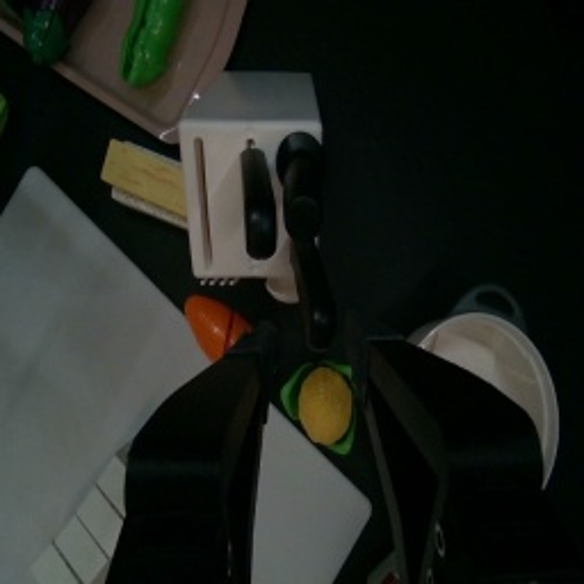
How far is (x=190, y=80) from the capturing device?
0.31m

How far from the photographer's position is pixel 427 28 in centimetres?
31.6

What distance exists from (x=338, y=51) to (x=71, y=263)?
0.27m

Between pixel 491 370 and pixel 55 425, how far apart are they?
0.37 metres

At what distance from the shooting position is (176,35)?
0.32 metres

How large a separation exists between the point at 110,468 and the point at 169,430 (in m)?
0.23

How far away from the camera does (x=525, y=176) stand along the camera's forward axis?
310mm

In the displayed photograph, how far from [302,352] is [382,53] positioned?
0.688 ft

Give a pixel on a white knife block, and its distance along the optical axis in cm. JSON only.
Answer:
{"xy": [247, 142], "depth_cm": 18.6}

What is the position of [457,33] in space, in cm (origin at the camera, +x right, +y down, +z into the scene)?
(14.6, -17.2, 31.6)

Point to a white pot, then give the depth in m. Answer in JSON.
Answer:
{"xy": [491, 366], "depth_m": 0.291}

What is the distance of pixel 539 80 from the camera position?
313 millimetres

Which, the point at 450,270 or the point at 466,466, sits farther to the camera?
the point at 450,270

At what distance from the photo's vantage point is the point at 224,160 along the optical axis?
189 mm

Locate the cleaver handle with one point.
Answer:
(299,174)

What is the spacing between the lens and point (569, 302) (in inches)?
12.04

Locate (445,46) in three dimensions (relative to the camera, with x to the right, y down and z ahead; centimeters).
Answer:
(13.5, -16.2, 31.6)

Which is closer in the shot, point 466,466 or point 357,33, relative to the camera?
point 466,466

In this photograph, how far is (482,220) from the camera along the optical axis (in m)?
0.31

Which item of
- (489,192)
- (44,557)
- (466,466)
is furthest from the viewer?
(489,192)
